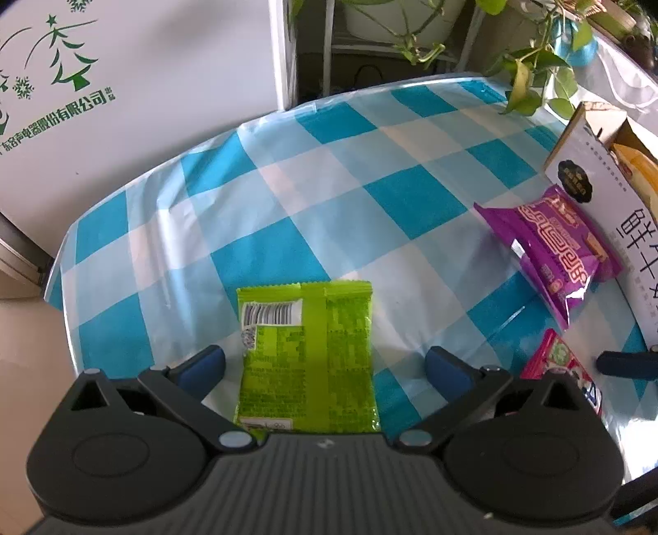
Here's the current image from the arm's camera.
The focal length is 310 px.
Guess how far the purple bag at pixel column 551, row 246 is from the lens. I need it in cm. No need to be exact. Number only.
15
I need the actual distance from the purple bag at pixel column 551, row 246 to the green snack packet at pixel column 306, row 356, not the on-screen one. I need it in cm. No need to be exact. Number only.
16
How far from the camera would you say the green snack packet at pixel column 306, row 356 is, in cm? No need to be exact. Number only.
14
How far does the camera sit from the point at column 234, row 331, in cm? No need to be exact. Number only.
16
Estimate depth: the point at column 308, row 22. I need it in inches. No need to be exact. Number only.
15
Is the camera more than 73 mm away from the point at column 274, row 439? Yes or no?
No.
